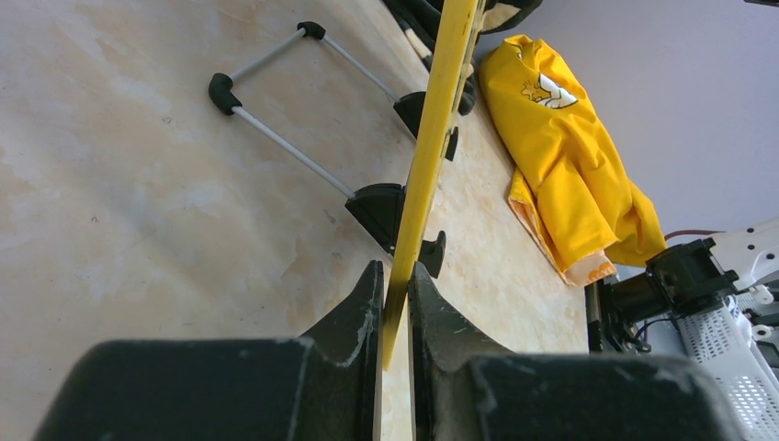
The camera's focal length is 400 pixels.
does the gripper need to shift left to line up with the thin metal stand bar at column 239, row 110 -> Yep
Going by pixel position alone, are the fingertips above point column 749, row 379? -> Yep
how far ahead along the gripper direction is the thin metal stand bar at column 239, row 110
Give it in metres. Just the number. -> 0.107
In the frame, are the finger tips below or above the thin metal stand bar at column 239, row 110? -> Below
